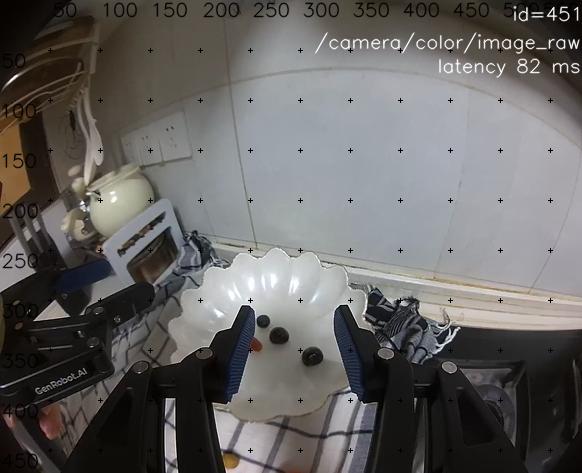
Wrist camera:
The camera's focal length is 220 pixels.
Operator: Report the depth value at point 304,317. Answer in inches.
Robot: 13.7
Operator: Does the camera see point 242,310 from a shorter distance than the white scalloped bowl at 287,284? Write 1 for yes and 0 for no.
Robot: 1
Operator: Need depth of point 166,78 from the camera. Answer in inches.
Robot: 10.6
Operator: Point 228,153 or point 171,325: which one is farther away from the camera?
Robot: point 228,153
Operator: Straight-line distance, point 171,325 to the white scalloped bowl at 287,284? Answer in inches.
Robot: 8.1
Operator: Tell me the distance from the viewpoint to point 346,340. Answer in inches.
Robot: 3.7
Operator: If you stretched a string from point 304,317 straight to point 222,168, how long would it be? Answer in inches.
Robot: 11.3
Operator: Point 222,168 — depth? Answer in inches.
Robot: 14.1
